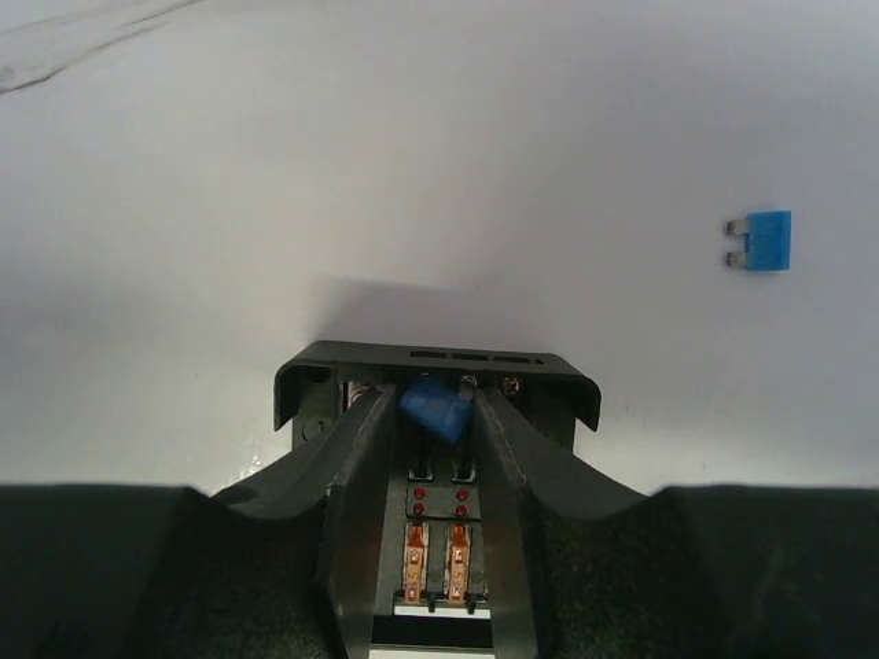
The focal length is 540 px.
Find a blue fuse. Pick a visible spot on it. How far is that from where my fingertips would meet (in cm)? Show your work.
Where the fingertips would meet: at (422, 398), depth ≈ 14.9 cm
Blue fuse: at (764, 229), depth ≈ 16.9 cm
Forward = object depth − fingertip depth = 16.9 − 14.9 = 2.0 cm
Right of the fingertips ≈ 10.7 cm
Down from the fingertips ≈ -5.1 cm
Distance = √(forward² + right² + down²) = √(2.0² + 10.7² + (-5.1)²) = 12.0 cm
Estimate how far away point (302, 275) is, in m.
0.170
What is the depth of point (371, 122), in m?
0.164
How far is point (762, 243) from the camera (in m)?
0.170
